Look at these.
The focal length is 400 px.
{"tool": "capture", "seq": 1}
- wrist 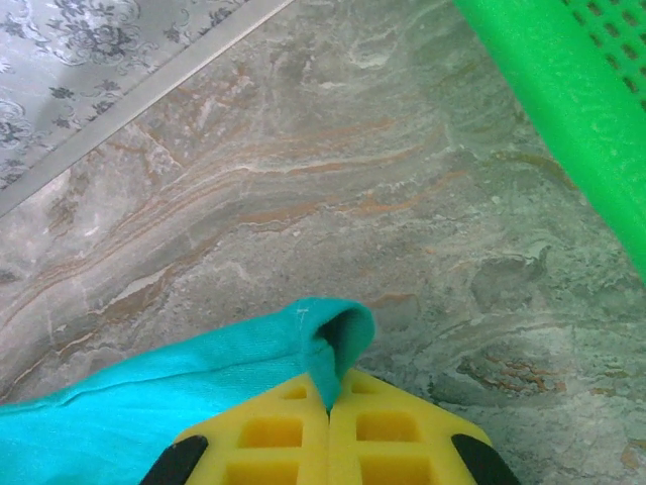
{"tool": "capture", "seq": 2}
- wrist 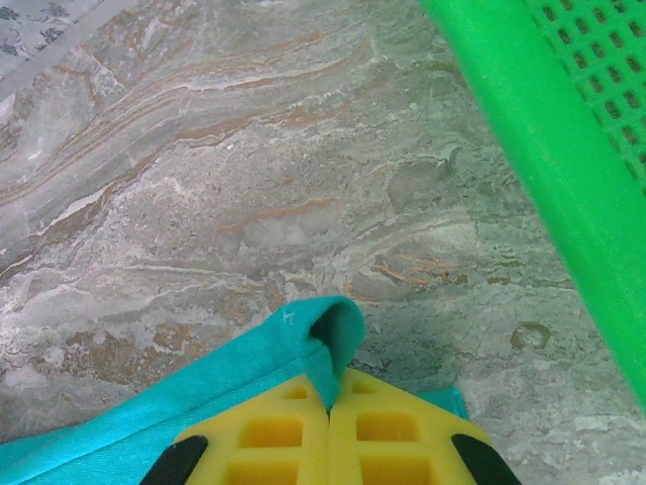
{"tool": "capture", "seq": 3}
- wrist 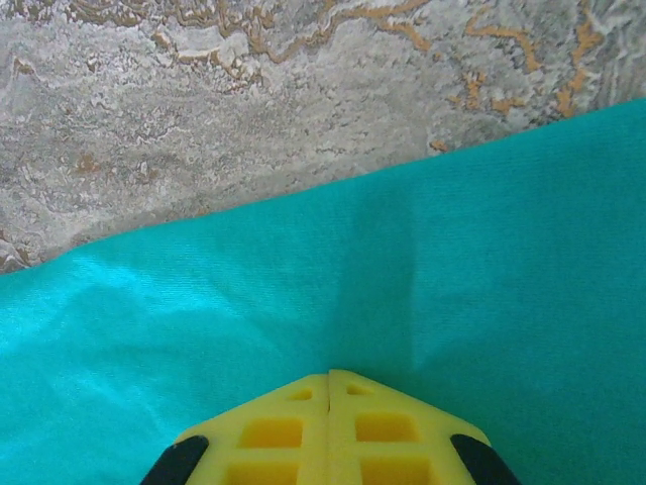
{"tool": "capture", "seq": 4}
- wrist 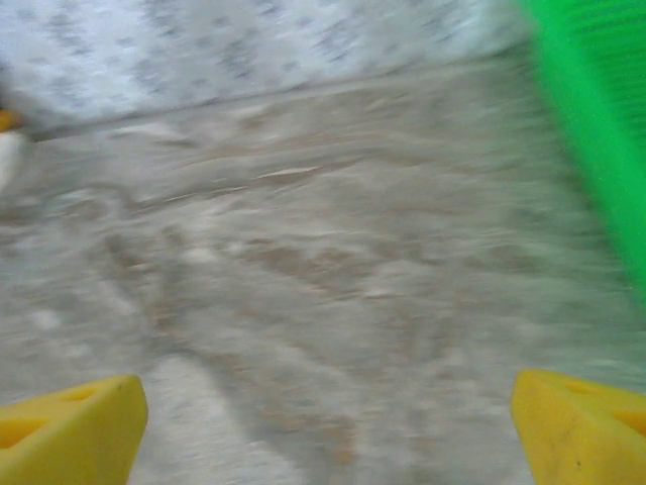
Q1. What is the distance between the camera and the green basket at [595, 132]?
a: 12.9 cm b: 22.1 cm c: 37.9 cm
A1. b

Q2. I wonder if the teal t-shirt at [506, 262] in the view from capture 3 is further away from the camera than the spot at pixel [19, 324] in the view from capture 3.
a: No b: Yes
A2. a

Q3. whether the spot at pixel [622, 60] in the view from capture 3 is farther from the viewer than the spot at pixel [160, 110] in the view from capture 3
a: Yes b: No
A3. b

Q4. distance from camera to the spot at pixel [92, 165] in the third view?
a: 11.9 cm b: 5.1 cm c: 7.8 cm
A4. a

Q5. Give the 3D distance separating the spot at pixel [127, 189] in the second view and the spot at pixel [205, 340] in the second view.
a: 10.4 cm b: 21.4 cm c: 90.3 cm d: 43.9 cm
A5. a

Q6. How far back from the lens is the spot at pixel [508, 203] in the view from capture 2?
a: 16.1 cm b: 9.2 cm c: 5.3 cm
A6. a

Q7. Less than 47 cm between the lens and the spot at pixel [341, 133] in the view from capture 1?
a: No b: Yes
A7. b

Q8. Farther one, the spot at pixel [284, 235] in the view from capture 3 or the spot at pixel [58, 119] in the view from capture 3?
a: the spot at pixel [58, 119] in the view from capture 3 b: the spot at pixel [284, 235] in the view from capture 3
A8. a

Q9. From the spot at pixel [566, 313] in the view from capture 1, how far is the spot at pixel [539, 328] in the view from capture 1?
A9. 1.2 cm

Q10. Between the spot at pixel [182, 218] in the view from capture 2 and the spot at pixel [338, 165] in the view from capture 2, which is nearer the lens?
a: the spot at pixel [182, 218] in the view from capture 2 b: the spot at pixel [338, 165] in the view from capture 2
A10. b

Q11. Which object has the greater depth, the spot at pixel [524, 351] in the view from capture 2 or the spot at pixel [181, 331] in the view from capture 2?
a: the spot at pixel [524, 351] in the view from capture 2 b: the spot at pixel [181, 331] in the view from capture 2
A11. b

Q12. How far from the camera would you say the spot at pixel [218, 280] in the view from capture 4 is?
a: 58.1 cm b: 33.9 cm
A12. b

